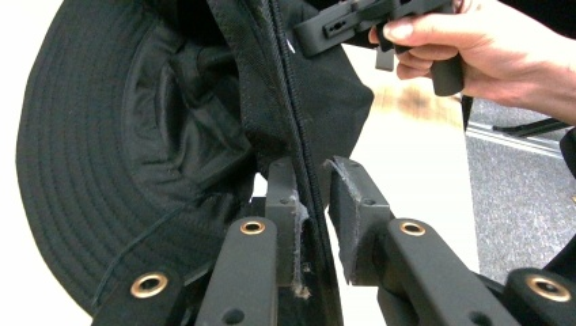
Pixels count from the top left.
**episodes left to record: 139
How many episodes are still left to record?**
139 episodes

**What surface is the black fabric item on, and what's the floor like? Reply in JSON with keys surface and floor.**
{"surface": "pale, whitish tabletop", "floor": "grey, speckled"}

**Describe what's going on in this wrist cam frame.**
A dark gripper reaches in from the bottom with its two jaws on either side of a black fabric edge. The fabric looks like part of a black hat with a wide, stitched brim, lying on a pale surface. At the top right, a hand holds a black device, with a grey speckled floor beyond.

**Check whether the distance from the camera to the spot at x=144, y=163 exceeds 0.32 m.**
nope

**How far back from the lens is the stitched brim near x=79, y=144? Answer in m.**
0.227 m

